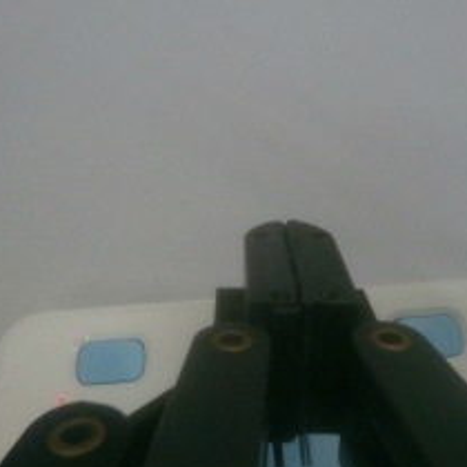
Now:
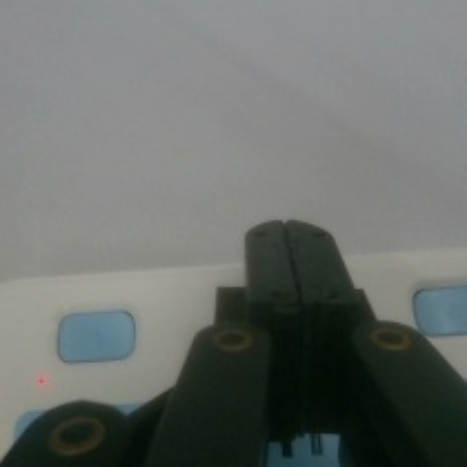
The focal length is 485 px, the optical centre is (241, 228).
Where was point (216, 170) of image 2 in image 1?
[220, 218]
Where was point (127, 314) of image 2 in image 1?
[139, 342]
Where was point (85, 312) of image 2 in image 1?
[102, 340]
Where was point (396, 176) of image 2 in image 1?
[382, 222]
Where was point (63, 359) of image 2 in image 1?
[81, 381]
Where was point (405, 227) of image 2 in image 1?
[391, 268]
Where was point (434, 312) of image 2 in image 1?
hidden
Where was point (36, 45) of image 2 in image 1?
[63, 113]
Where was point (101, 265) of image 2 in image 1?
[115, 304]
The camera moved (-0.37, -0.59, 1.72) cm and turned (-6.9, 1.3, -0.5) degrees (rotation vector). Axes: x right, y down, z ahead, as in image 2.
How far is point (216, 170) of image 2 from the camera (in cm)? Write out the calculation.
Match in image 1: (220, 218)
Lens distortion: small
Without the rotation = (220, 218) rotated by (6.9, -1.3, 0.5) degrees = (209, 159)
Disparity in y = 159 - 170 = -11 px
Pixels from centre = 159 - 228 = -69 px
Depth = (focal length * move down - pixels from centre * move ahead) / disparity = (485 * (-0.59) - (-69) * 1.72) / (-11) = (-286.15 - (-118.68)) / (-11) = -167.47 / (-11) = 15.2 cm
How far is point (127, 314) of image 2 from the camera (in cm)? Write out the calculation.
Match in image 1: (139, 342)
Lens distortion: small
Without the rotation = (139, 342) rotated by (6.9, -1.3, 0.5) degrees = (129, 281)
Disparity in y = 281 - 314 = -33 px
Pixels from centre = 281 - 228 = 53 px
Depth = (focal length * move down - pixels from centre * move ahead) / disparity = (485 * (-0.59) - 53 * 1.72) / (-33) = (-286.15 - 91.16) / (-33) = -377.31 / (-33) = 11.4 cm
